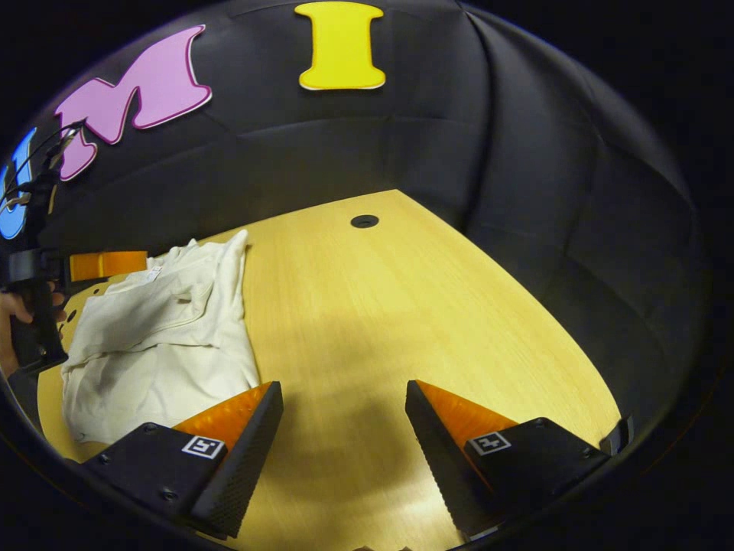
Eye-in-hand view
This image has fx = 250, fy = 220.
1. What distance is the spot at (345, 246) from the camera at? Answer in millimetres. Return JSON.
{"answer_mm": 397}
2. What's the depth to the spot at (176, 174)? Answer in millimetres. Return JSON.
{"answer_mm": 324}
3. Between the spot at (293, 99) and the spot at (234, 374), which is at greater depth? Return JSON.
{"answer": "spot at (293, 99)"}
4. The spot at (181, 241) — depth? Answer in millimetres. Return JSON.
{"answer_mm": 460}
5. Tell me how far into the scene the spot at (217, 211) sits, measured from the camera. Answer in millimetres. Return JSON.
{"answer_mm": 444}
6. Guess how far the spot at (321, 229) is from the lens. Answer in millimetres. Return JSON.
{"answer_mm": 448}
